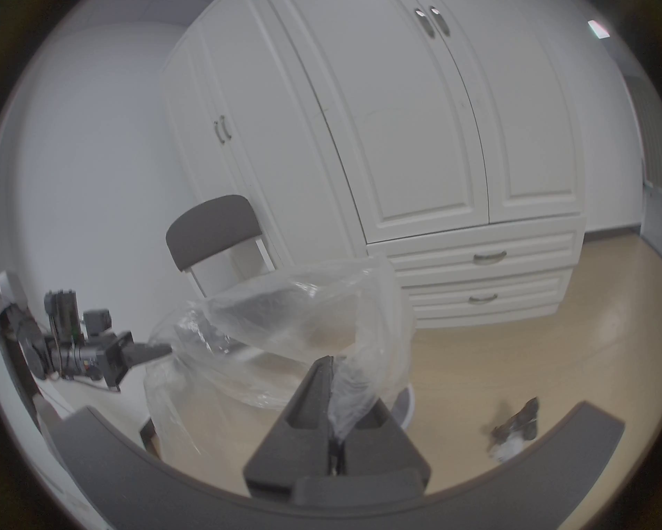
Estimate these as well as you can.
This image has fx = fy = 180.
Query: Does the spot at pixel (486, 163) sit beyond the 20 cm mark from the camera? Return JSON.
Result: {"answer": true}
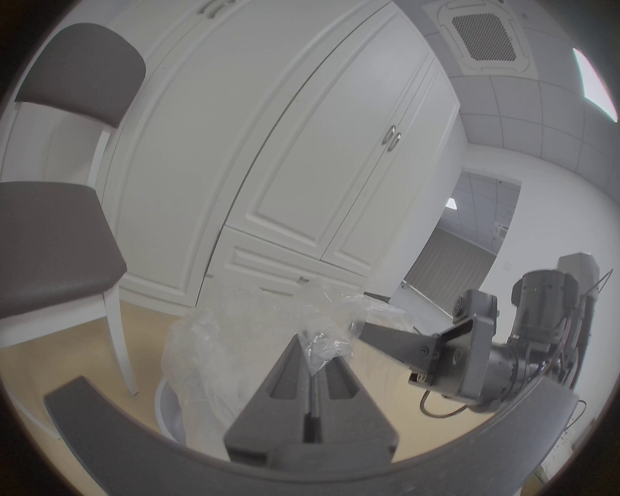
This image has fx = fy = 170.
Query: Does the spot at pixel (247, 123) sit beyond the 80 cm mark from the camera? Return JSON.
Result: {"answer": false}
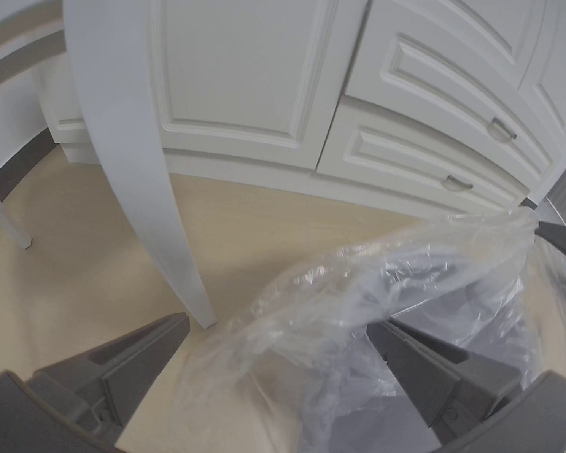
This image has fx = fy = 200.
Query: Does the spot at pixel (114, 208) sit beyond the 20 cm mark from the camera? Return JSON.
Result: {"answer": true}
